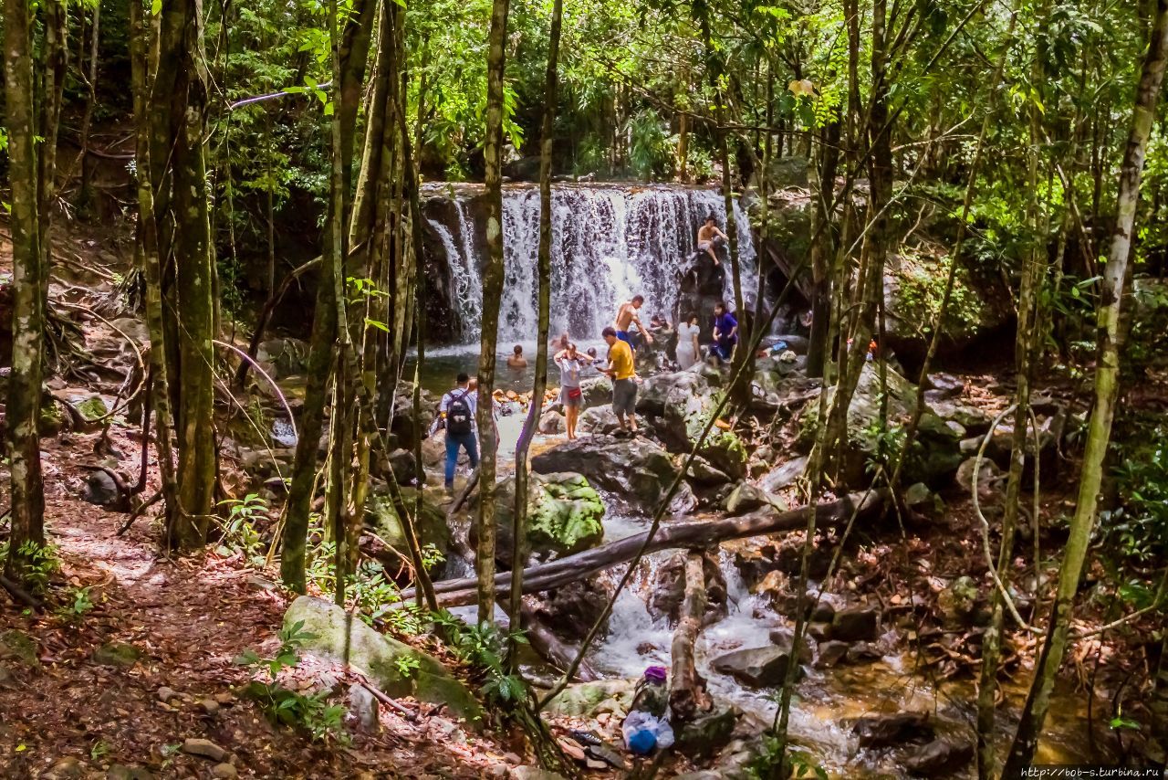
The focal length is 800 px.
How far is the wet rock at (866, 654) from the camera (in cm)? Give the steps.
Edge pixels: (845, 657), (884, 653)
Actual size ≈ 36.7 cm
Size in pixels = √((884 − 845)² + (657 − 653)²) = 39 px
Distance from the camera = focal length × actual size ÷ size in pixels = 800 × 36.7 ÷ 39 = 752.8 cm
